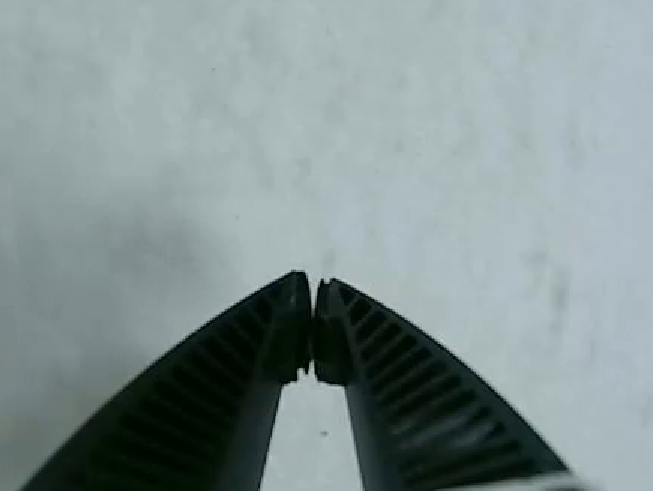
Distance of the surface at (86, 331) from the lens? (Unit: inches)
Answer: Close to 5.8 inches.
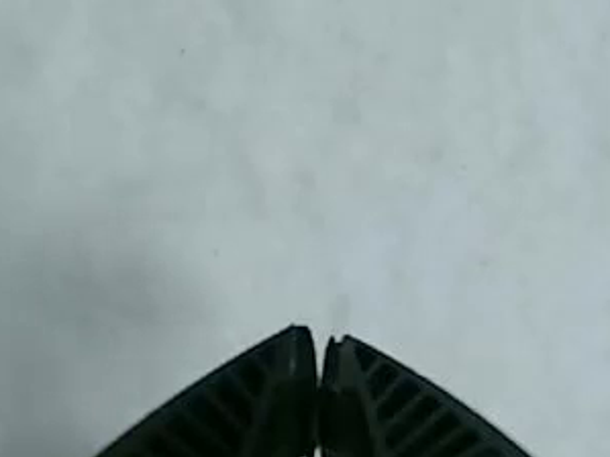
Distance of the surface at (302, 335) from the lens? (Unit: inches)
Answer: Close to 5.3 inches.
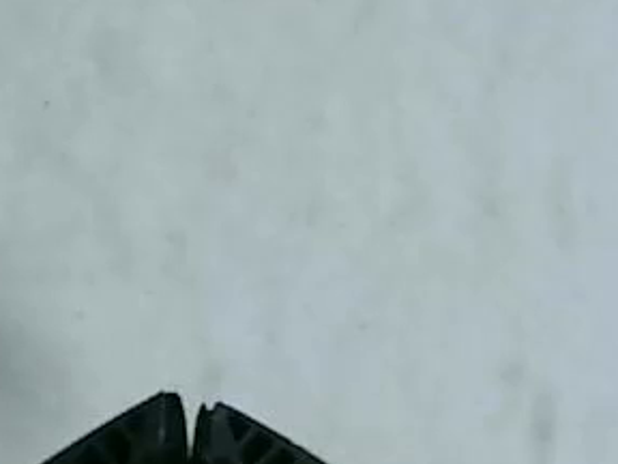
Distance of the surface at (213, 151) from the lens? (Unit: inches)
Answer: Close to 7.0 inches.
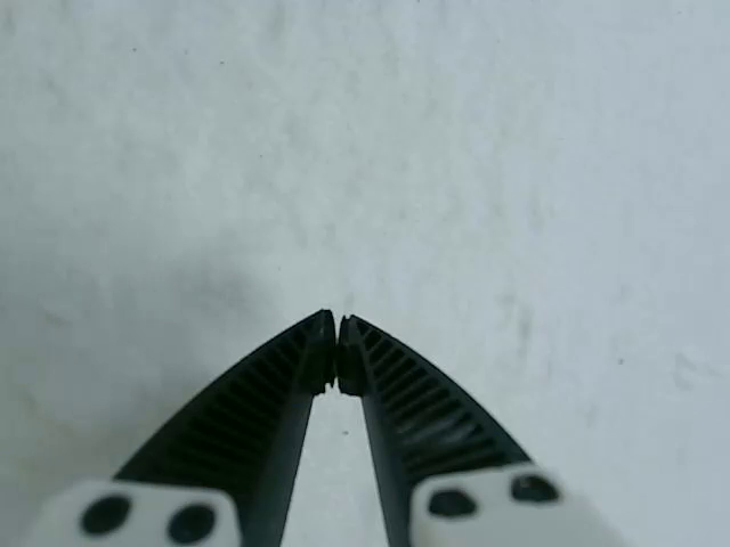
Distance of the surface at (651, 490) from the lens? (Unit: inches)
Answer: Close to 8.4 inches.
